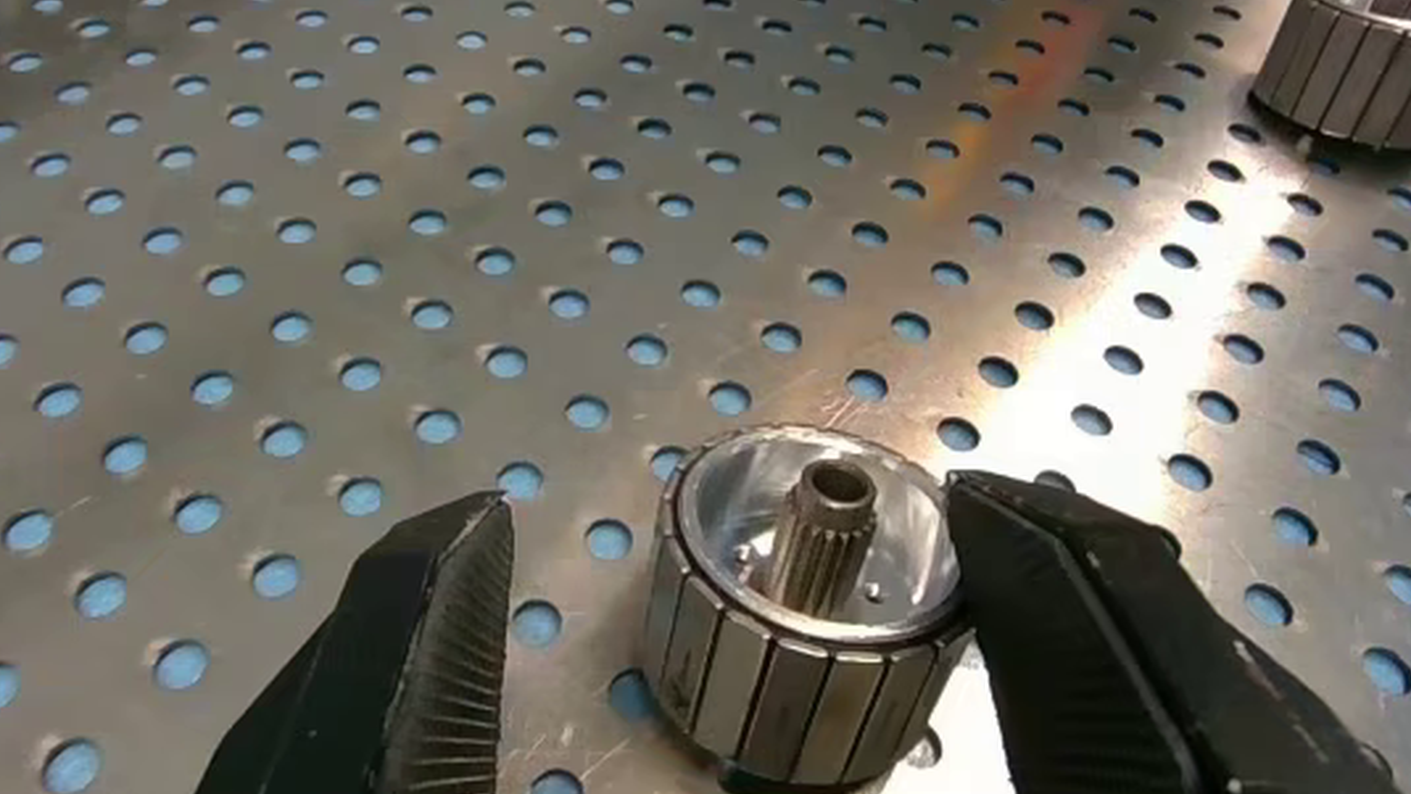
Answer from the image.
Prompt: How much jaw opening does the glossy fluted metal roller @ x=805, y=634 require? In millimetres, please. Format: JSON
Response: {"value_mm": 34}

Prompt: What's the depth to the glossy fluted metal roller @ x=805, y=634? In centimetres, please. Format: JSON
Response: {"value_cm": 10.6}

